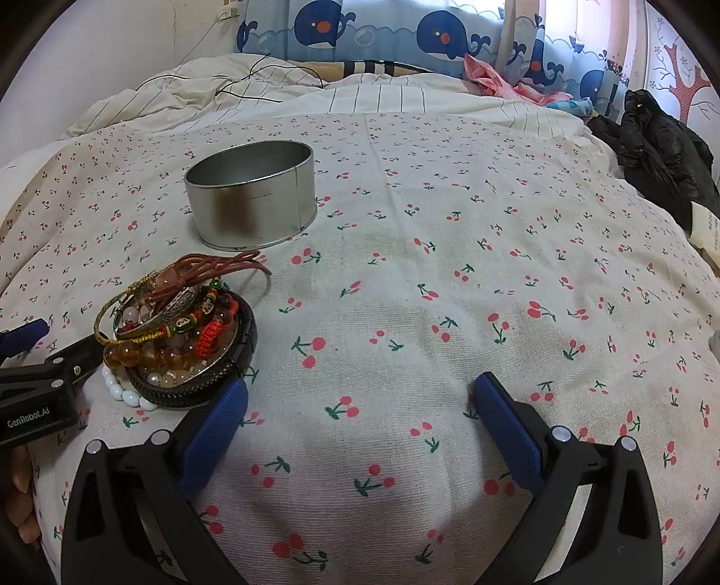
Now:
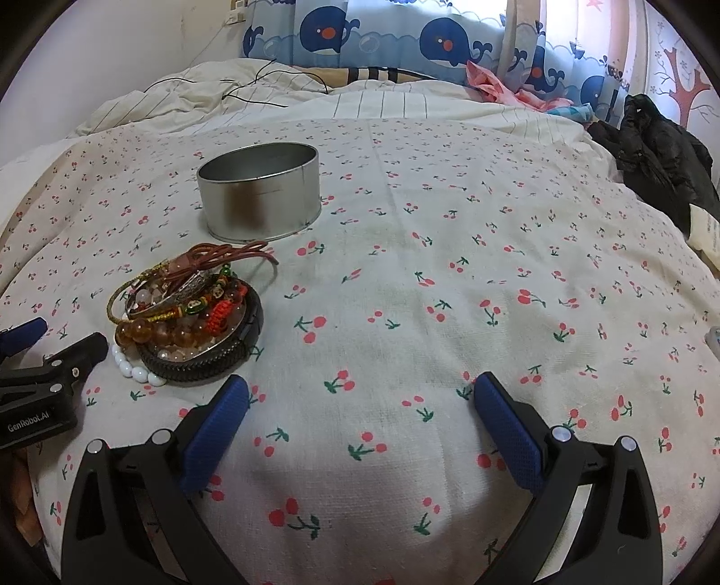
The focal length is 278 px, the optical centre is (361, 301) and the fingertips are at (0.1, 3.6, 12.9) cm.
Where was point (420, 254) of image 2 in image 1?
[422, 263]
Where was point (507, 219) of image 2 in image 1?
[513, 221]
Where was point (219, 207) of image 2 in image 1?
[208, 213]
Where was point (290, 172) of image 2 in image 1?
[282, 174]
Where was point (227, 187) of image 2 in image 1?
[215, 193]
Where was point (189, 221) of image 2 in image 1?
[179, 227]
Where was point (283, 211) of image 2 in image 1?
[276, 216]
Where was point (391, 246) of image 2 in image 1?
[391, 254]
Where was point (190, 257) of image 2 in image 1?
[178, 271]
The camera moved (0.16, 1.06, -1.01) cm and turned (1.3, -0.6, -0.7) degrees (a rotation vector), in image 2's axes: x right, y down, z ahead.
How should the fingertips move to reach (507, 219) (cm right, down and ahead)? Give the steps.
Match in image 1: (513, 221)
Lens distortion: large, but it has little effect on this depth
Without the rotation = (513, 221) rotated by (-1.3, 0.6, 0.7) degrees = (517, 229)
Parallax in x = 517 - 507 = 10 px
Pixels from centre = 517 - 361 = 156 px
Depth = (focal length × move right - pixels from centre × move ahead) / parallax = (278 × 0.16 - 156 × (-1.01)) / 10 = (44.48 - (-157.56)) / 10 = 202.04 / 10 = 20.2 cm
Right of the camera ≈ 12.3 cm
Down from the camera ≈ -6.9 cm
Offset = (right, down, depth) - fingertips = (12.3, -6.9, 20.2) - (0.1, 3.6, 12.9) = (12.2, -10.5, 7.3) cm
Would closing now pinch that exact spot? no
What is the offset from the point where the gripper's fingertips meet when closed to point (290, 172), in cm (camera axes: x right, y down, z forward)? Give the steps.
Match in image 1: (282, 174)
Lens distortion: too large to triangulate
Depth by eye ≈ 16.2 cm
Right of the camera ≈ -4.6 cm
Down from the camera ≈ -8.4 cm
Offset = (right, down, depth) - fingertips = (-4.6, -8.4, 16.2) - (0.1, 3.6, 12.9) = (-4.7, -12.0, 3.3) cm
Would closing now pinch that exact spot? no
